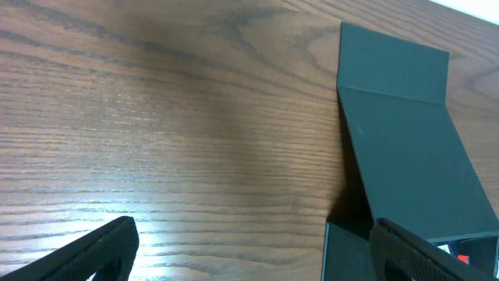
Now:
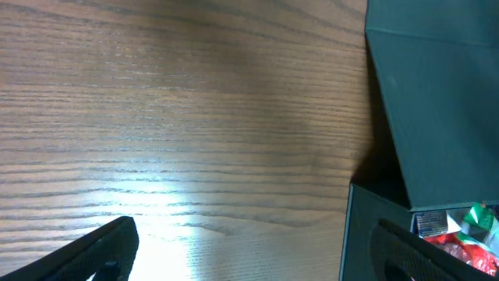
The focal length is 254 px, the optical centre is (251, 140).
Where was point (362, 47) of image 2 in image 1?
[334, 100]
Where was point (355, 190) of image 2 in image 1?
[330, 228]
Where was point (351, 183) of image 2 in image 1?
[327, 222]
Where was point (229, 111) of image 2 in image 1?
[218, 154]
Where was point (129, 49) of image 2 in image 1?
[129, 97]
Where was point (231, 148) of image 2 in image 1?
[218, 189]
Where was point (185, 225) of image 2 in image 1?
[171, 265]
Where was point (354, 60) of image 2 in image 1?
[328, 111]
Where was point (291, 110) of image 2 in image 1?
[274, 154]
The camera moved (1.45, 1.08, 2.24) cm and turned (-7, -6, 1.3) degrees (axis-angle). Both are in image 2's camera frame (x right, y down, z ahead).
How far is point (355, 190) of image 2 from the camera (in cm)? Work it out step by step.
Match in image 1: (330, 228)
Lens distortion: small
Corrected for the turn = (330, 228) rotated by (7, 6, -1.3) degrees = (359, 195)
Parallax in y = 195 - 190 = 5 px, too small to triangulate
Estimated depth: about 27.7 cm
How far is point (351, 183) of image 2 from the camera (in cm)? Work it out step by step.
Match in image 1: (327, 222)
Lens distortion: small
Corrected for the turn = (327, 222) rotated by (7, 6, -1.3) degrees = (356, 189)
Parallax in y = 189 - 183 = 6 px, too small to triangulate
Estimated depth: about 28.4 cm
